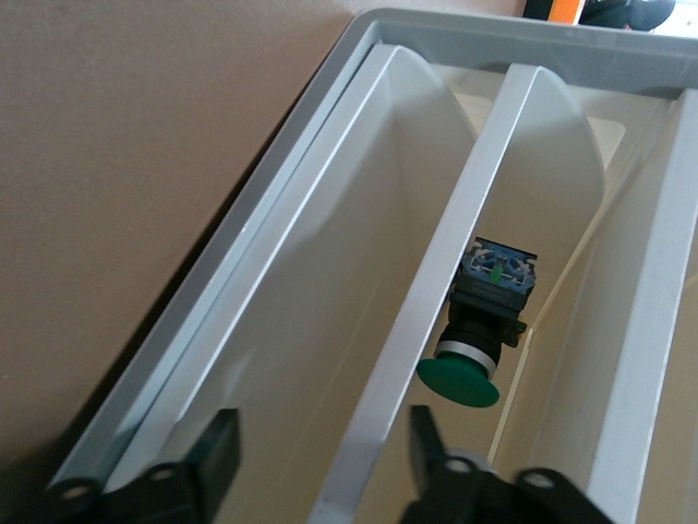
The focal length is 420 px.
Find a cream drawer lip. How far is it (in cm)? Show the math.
Location: (436, 284)
Opposite edges: (409, 289), (442, 303)
Span in pixels = √((442 - 409)² + (303 - 289)²) = 36 px
Physical span ≈ 1.2 cm
Depth = focal length · physical span / span in pixels = 420 · 1.2 / 36 = 14.0 cm
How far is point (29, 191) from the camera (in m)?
0.102
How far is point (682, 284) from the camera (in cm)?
13.0
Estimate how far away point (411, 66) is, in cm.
19.7
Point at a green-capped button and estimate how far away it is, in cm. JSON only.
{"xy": [469, 366], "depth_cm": 18.3}
